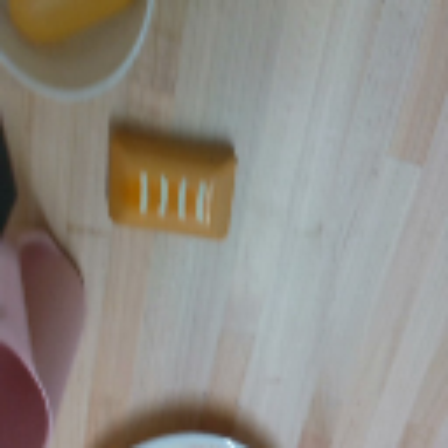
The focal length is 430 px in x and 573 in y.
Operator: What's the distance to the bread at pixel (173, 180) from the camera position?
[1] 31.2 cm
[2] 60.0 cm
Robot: 1
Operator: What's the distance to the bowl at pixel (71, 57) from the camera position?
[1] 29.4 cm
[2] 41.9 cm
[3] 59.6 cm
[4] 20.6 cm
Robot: 1
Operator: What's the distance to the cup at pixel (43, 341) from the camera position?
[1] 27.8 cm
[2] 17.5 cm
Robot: 1
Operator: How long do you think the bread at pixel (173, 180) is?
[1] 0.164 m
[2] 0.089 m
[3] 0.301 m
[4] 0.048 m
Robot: 2
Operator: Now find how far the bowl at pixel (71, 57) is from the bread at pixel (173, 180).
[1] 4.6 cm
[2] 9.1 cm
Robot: 2
